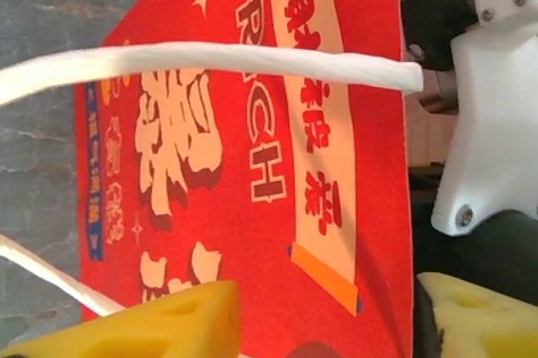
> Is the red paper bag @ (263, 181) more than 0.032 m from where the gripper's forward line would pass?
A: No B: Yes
A
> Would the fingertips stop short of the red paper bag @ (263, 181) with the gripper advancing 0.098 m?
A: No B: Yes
A
